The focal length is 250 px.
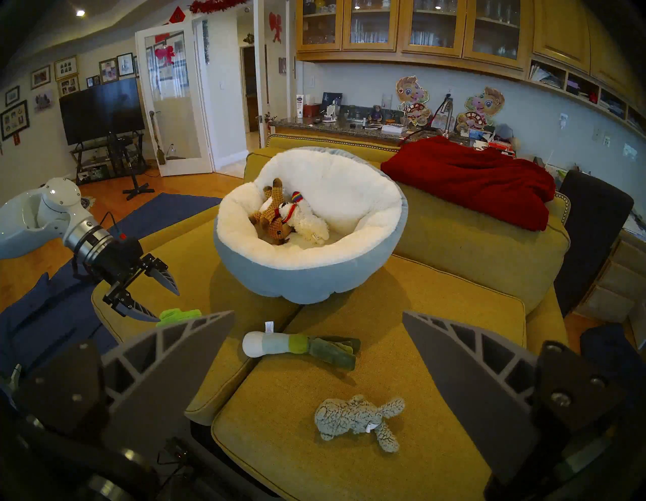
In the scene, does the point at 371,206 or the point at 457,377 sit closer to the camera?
the point at 457,377

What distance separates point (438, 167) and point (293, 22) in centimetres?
198.3

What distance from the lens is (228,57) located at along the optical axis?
310.5 centimetres

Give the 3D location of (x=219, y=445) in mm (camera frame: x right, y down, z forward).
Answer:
(-196, 390, 425)

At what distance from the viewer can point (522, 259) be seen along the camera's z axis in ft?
2.16

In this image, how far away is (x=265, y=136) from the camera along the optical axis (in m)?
1.96

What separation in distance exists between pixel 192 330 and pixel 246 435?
46.4 centimetres

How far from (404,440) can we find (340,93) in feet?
7.96

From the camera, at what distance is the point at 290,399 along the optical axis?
445 mm

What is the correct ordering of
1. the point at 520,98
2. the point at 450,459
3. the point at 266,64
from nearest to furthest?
the point at 450,459, the point at 520,98, the point at 266,64

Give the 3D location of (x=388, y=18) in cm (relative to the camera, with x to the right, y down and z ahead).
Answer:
(48.2, -157.7, 141.5)

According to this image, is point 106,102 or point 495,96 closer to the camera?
point 495,96

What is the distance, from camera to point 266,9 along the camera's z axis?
161.6cm

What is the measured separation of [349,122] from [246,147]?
9.094 ft

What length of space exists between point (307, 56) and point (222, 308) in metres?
2.10

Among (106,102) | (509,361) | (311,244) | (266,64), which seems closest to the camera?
(509,361)

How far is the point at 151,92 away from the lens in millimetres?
2877

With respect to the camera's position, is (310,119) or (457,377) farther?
(310,119)

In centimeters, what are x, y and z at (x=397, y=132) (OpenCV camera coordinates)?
(53.9, -79.3, 162.1)

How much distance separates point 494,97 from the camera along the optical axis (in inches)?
61.64

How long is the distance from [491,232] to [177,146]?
13.380 feet

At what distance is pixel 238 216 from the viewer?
636 mm

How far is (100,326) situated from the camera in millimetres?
1245
